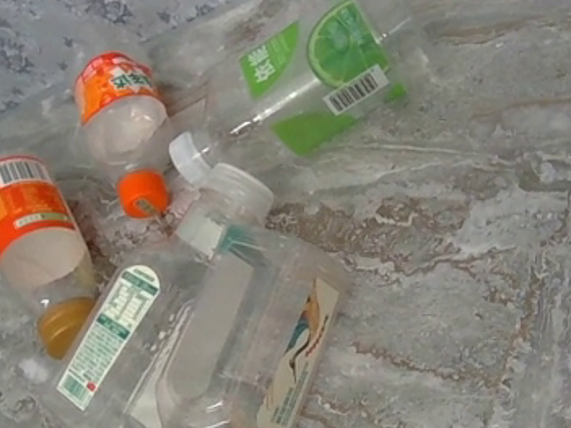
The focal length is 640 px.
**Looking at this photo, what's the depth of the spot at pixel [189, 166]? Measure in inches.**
Around 14.9 inches.

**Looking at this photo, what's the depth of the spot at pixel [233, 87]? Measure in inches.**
Around 14.3 inches.

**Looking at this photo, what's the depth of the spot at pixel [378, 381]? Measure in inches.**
Around 12.0 inches.

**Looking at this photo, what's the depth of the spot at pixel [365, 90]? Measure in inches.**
Around 13.6 inches.

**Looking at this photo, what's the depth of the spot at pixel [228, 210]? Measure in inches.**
Around 13.7 inches.

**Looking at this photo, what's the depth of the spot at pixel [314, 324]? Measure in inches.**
Around 11.9 inches.

